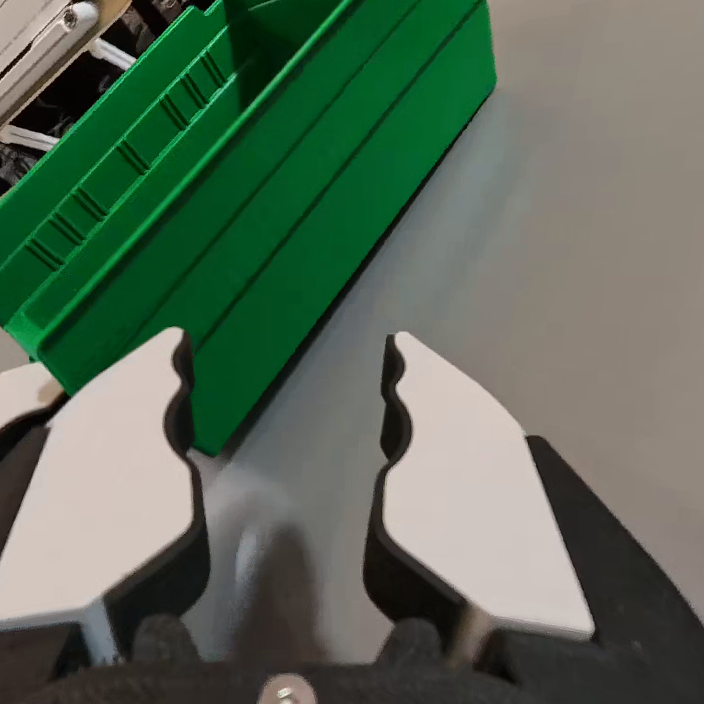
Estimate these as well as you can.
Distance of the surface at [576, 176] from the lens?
Estimated at 0.244 m.
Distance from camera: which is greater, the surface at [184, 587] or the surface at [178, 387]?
The more distant is the surface at [178, 387].
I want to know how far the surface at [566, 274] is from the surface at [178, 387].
Just about 0.177 m.
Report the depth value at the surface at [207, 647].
It's about 0.207 m away.
